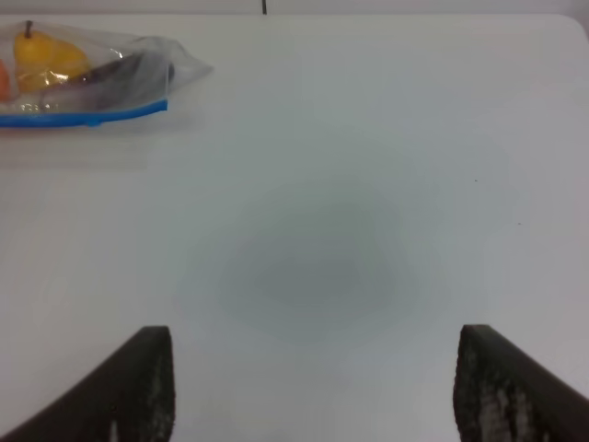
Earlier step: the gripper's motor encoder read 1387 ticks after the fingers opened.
Q1. Does the gap between the lens and pixel <544, 108> exceed 100cm? Reply YES or NO.
A1. NO

Q2. Is the bag at <87, 78> in excess of 90cm from the lens? Reply YES or NO.
A2. NO

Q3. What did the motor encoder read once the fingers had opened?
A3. 1387 ticks

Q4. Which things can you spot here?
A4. I can see a pale tabletop, a clear bag with a blue edge and colourful items inside, and two dark gripper fingers.

Q5. Can you measure pixel <308, 235> to the bag at <87, 78>?
A5. Around 28.0cm, point to point.

Q6. How far does pixel <224, 387> sit from pixel <213, 95>?
A6. Best guess: 31.6cm.

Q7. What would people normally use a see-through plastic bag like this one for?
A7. It's normally used for storing or carrying things such as food.

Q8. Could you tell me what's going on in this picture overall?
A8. A mostly bare, pale tabletop is seen from above, with a clear plastic bag near one corner. The bag has a blue edge and holds colourful items, including a yellow pear-shaped one. Two dark gripper fingers reach in from the near side, and they aren't holding anything.

